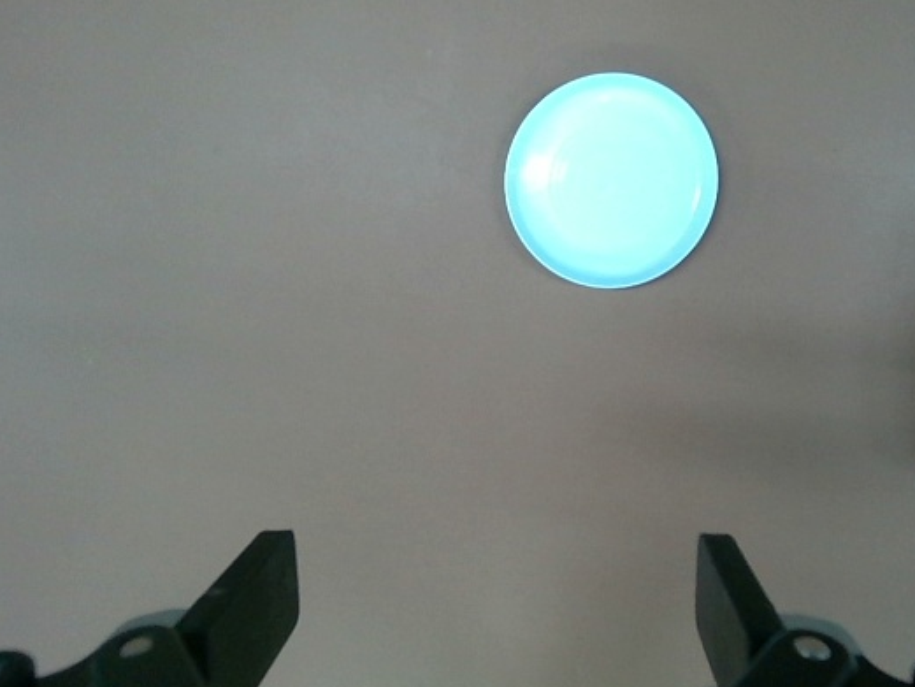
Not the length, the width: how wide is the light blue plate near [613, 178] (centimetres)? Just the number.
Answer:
18.8
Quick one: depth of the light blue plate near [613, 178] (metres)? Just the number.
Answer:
0.606
